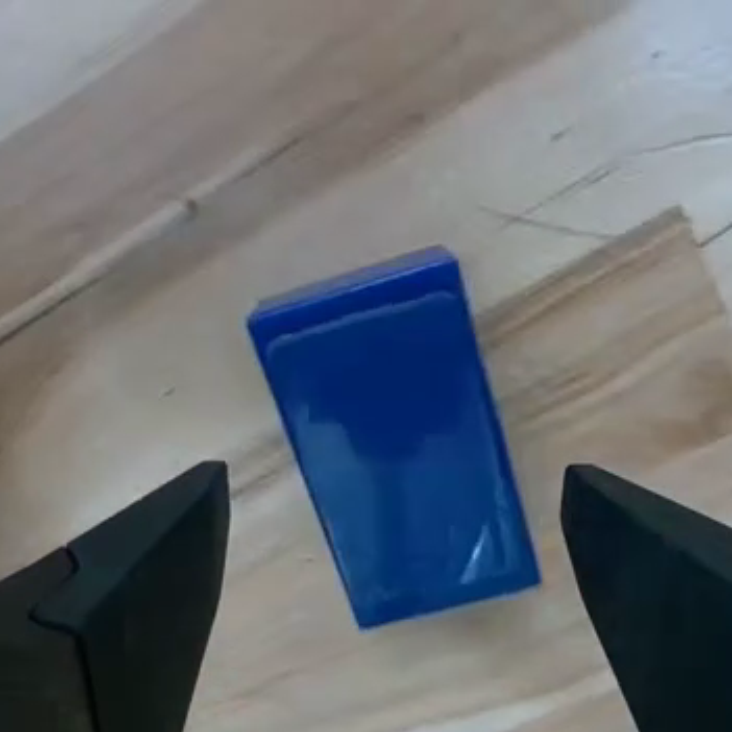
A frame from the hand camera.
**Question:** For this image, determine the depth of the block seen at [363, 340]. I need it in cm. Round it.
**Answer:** 11 cm

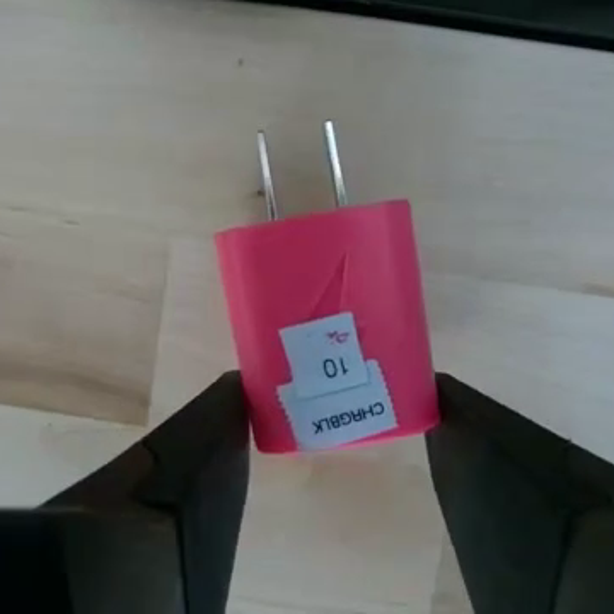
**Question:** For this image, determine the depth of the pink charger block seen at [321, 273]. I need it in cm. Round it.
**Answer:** 8 cm

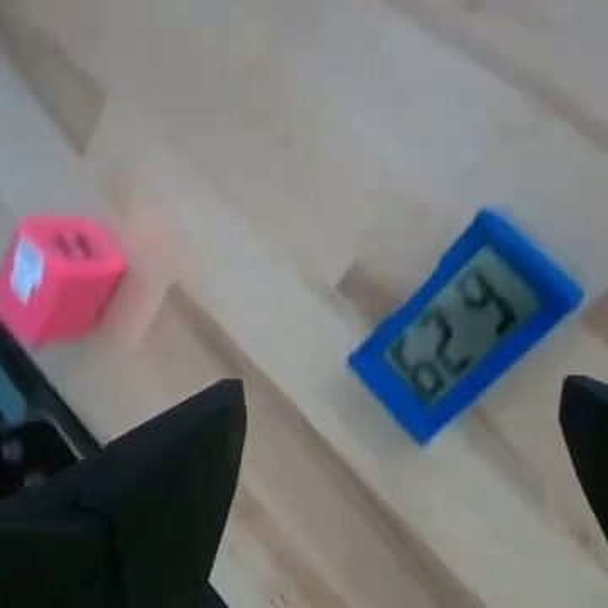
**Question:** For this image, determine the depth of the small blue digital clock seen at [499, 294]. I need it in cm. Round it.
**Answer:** 15 cm

